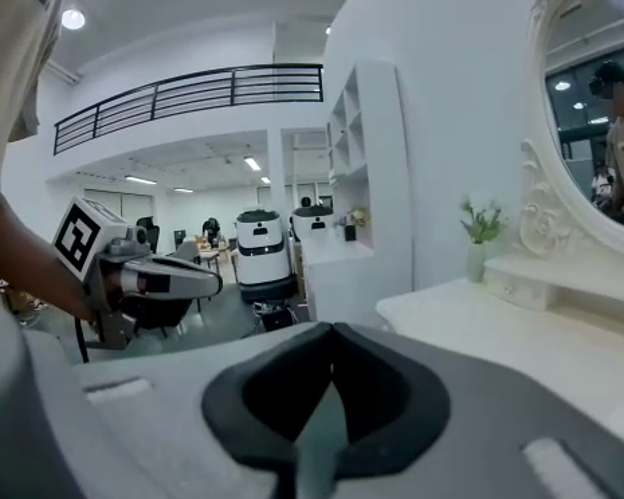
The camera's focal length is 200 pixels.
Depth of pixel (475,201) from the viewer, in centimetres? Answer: 48.2 centimetres
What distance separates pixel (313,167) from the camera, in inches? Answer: 161.2 inches
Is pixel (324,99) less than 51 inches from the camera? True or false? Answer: false
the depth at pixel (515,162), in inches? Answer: 16.2 inches
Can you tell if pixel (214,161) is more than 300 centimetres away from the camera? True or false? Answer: true
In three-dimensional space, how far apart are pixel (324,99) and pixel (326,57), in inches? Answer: 28.5 inches
